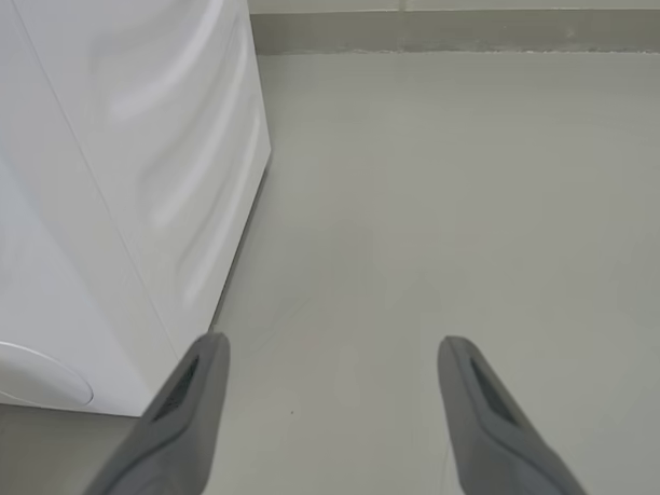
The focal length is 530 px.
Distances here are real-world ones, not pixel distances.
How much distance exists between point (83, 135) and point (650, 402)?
449 millimetres

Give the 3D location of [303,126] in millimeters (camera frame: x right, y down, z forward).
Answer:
(-37, -171, 751)

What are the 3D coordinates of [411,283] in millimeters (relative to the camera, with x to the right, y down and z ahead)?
(82, 36, 527)

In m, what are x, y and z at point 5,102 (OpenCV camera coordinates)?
(-0.151, -0.068, 0.242)

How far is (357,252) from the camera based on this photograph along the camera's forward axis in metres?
0.57

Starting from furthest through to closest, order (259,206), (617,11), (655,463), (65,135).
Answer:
(617,11), (259,206), (655,463), (65,135)

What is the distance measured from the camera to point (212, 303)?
0.51 metres

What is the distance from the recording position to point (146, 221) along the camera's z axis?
37.6cm

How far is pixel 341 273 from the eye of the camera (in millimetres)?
546

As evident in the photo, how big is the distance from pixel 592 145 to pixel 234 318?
488mm

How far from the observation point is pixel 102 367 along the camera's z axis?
380 mm

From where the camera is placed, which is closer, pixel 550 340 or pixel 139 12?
pixel 139 12

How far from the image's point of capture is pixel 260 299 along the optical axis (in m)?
0.53

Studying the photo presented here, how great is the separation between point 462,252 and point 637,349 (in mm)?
181

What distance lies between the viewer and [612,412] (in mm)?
408

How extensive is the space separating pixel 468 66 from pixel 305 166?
339 millimetres

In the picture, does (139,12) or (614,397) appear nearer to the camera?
(139,12)

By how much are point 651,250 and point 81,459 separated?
567mm

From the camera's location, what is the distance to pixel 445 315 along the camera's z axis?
49.3 cm

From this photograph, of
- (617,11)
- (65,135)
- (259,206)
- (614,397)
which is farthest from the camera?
(617,11)

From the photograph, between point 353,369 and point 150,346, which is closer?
point 150,346

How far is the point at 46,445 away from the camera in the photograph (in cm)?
43.9

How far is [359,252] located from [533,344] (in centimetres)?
19.6
